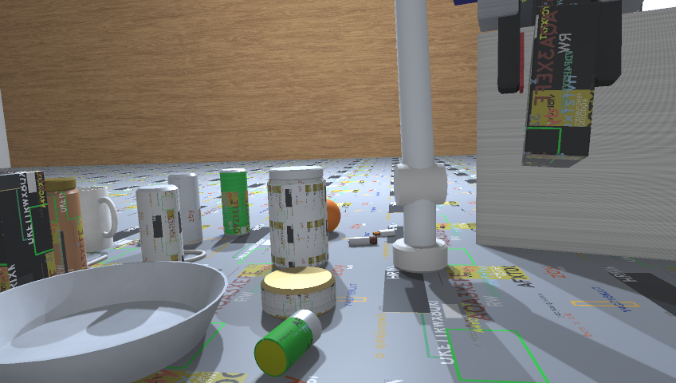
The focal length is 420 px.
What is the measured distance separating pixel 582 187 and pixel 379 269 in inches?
13.22

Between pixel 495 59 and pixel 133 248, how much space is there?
71.4cm

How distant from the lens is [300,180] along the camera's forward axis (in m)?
0.593

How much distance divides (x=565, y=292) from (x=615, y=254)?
201mm

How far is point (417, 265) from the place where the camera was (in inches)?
22.73

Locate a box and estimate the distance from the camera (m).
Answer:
(561,84), 0.194 m

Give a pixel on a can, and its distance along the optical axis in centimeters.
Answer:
(234,202), 83.0 centimeters

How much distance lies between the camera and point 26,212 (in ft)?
1.585

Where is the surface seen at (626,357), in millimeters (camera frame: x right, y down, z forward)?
(242, 140, 351)

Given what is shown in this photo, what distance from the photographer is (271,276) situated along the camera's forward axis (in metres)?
0.483

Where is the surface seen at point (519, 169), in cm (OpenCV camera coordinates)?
(29.3, -3.5, 67.4)

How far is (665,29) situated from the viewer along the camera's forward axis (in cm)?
56.9

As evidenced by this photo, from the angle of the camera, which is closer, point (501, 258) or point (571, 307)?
point (571, 307)

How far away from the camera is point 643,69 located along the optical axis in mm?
585

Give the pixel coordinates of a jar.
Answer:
(297, 216)

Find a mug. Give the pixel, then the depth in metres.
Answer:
[97, 218], 0.763 metres

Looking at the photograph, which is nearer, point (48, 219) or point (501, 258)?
point (48, 219)

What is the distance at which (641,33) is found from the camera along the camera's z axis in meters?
0.581

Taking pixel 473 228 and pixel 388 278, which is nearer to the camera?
pixel 388 278

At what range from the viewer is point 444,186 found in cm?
57.1

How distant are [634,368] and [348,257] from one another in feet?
1.321
